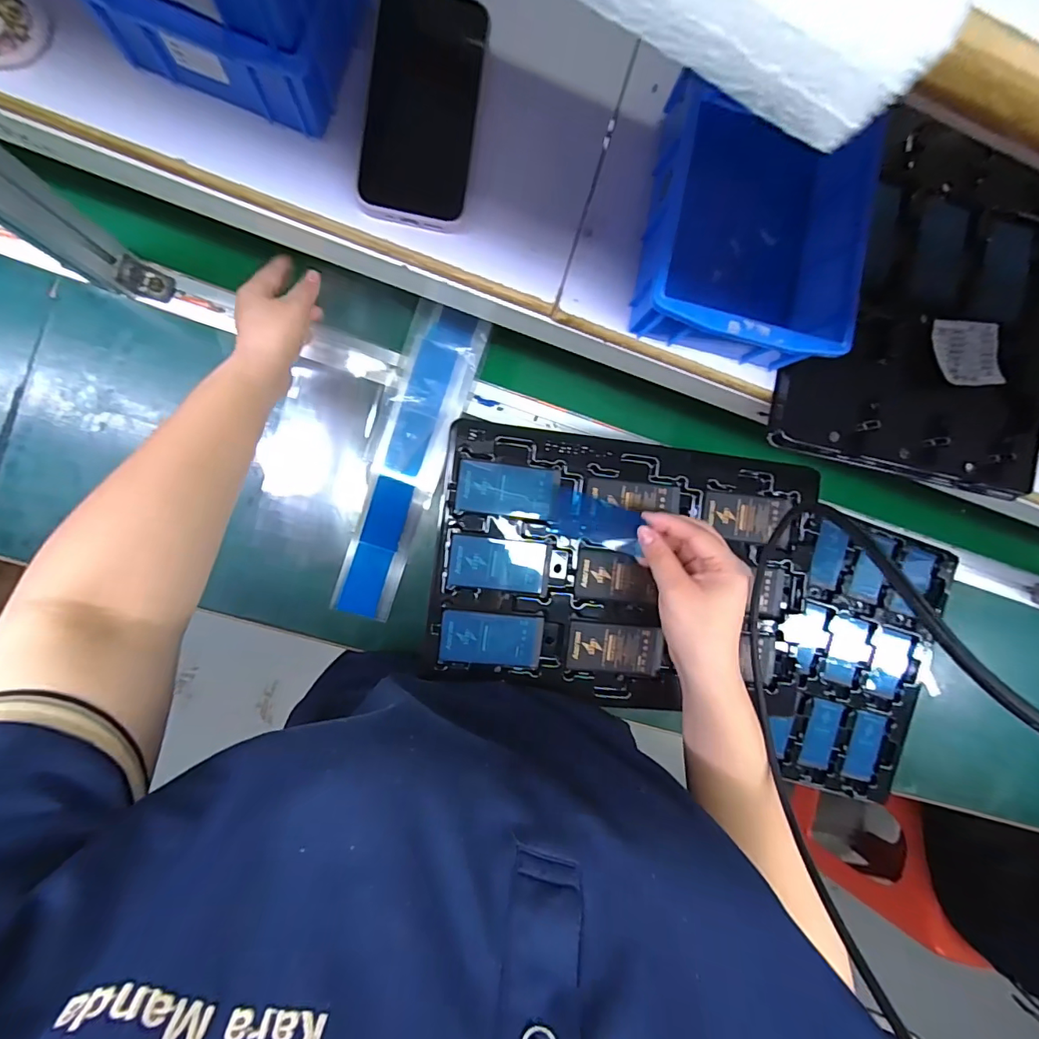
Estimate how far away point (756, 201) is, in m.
0.292
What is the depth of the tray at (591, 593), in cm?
41.6
